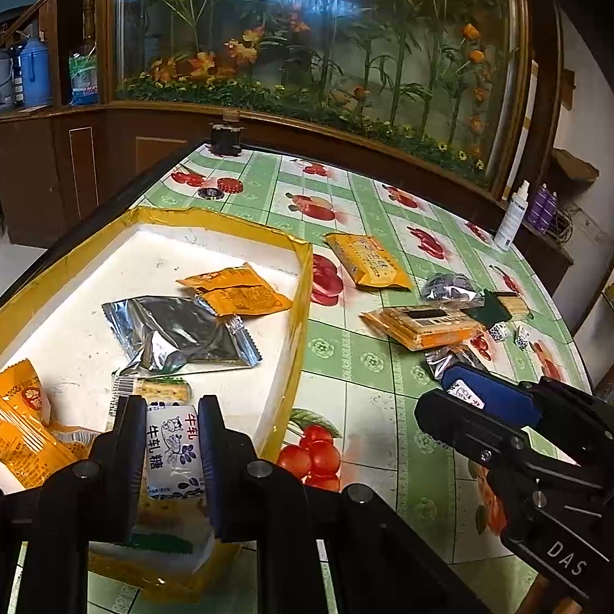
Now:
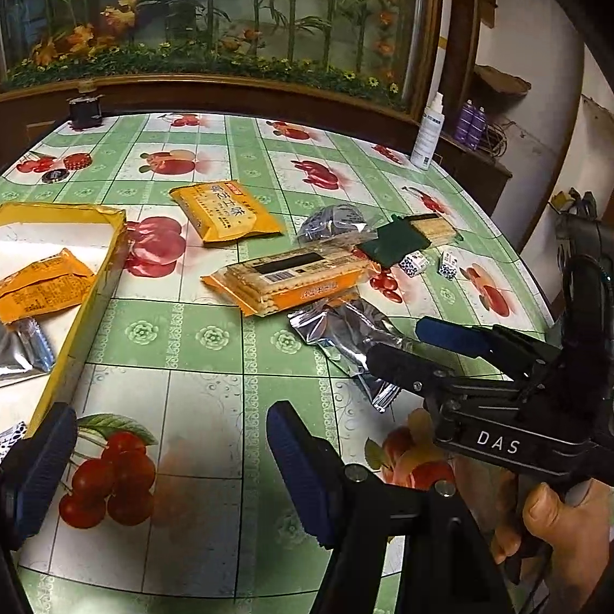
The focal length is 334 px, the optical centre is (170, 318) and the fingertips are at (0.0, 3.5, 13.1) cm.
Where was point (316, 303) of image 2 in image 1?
[443, 348]
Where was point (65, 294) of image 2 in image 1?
[260, 302]
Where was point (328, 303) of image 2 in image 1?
[451, 349]
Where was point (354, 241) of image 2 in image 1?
[463, 306]
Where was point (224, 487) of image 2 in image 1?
[385, 476]
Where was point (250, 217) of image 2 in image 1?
[391, 271]
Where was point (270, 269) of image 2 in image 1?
[416, 316]
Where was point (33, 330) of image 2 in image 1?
[238, 327]
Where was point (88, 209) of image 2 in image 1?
[279, 233]
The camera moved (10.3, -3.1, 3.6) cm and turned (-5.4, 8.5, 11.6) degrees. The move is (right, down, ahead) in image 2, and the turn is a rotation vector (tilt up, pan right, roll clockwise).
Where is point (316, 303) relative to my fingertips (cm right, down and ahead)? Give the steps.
Match in image 1: (443, 348)
Lens distortion: too large to triangulate
Depth ~ 21.7 cm
Right of the camera ~ 10.2 cm
Down from the camera ~ -1.1 cm
From the fingertips = (right, down, depth) - fingertips = (10.2, -1.1, 21.7) - (0.0, 3.5, 13.1) = (10.2, -4.6, 8.6) cm
Is that point where the fingertips would close? no
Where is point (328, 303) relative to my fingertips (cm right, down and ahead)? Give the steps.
Match in image 1: (451, 349)
Lens distortion: too large to triangulate
Depth ~ 21.5 cm
Right of the camera ~ 11.0 cm
Down from the camera ~ -1.1 cm
From the fingertips = (right, down, depth) - fingertips = (11.0, -1.1, 21.5) - (0.0, 3.5, 13.1) = (11.0, -4.6, 8.4) cm
Is that point where the fingertips would close? no
